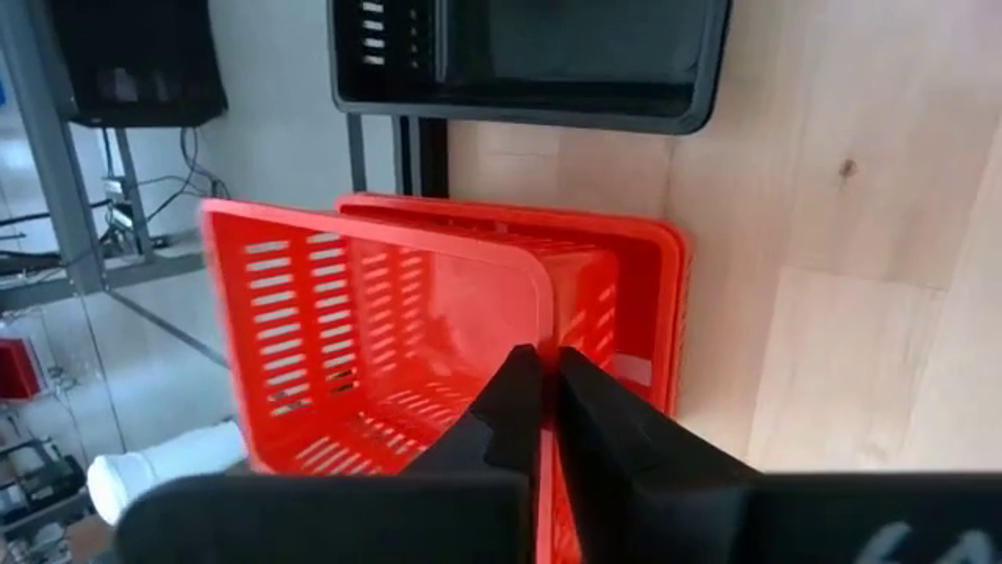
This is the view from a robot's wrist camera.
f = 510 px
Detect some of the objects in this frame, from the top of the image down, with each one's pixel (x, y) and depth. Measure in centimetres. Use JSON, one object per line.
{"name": "black plastic bin", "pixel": [616, 65], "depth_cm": 19.2}
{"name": "red object", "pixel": [356, 343], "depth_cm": 23.2}

